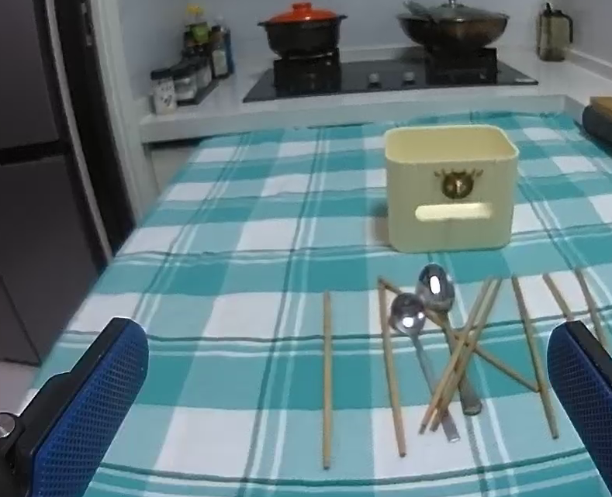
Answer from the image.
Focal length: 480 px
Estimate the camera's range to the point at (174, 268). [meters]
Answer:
Estimated at 0.616 meters.
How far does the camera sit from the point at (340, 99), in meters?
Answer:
1.066 meters.
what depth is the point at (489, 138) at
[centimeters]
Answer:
Somewhere near 60.0 centimeters.
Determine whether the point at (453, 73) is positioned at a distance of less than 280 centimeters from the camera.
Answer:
Yes.
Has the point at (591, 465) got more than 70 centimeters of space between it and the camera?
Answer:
No.
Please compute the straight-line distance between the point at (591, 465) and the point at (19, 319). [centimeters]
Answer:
I get 160.6 centimeters.
